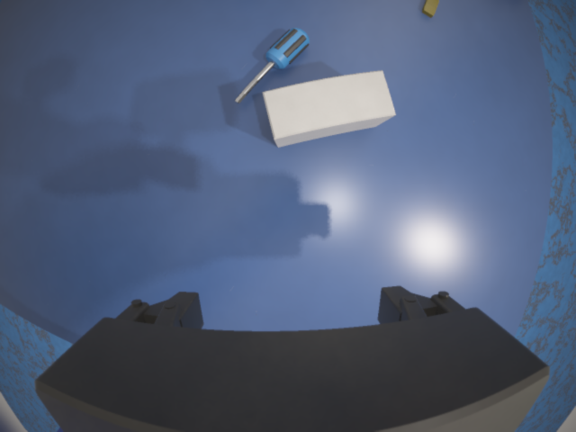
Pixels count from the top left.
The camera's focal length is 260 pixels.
Q: The screwdriver at 280,56 from the plug at 430,7, distance? No need to be exact.
A: approx. 20 centimeters
Q: What distance separates the surface at 471,269 from the camera? No need to be exact.
A: approx. 25 centimeters
Q: Does the block at 328,107 sit beyond the 10 centimeters mark from the camera?
A: yes
